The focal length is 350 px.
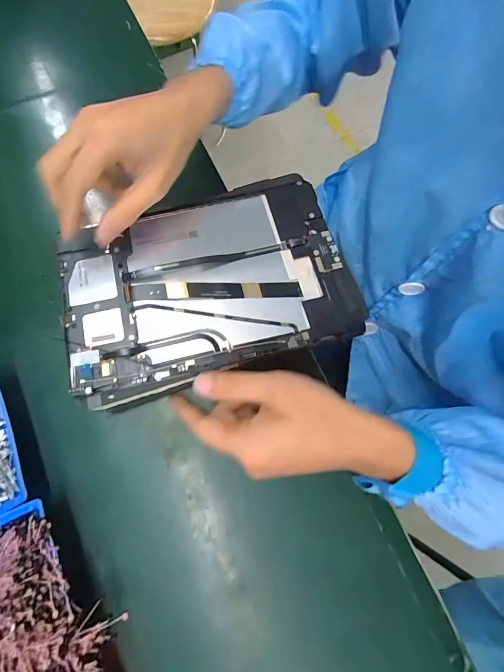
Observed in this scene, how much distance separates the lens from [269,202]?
1.045 ft

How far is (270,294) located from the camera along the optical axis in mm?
302

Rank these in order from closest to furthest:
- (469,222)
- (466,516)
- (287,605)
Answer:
1. (469,222)
2. (466,516)
3. (287,605)

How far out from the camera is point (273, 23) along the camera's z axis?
0.957 feet

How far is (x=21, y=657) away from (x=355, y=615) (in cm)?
24.1

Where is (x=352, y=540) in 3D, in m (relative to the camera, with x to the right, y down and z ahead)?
(0.074, 0.160, 0.330)

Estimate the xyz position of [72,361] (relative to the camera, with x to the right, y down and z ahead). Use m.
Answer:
(-0.146, 0.018, 0.265)

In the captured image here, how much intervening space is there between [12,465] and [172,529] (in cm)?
14.2

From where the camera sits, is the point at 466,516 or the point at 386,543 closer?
the point at 466,516

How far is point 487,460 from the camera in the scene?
0.937ft

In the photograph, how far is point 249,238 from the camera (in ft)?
1.01

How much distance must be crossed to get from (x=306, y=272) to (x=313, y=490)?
18.4 centimetres

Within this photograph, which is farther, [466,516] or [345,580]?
[345,580]

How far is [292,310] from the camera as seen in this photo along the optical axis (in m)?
0.30

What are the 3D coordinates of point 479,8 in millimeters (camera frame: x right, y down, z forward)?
(125, -187, 198)

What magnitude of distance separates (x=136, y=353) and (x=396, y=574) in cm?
27.0

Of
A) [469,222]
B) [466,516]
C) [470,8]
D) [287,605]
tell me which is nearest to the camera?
[470,8]

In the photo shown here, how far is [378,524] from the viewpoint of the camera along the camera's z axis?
0.33 meters

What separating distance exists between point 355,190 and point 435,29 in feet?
0.82

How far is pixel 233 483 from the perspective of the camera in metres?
0.32

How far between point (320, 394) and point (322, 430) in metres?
0.02

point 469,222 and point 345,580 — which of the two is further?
point 345,580

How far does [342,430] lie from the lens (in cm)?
26.1
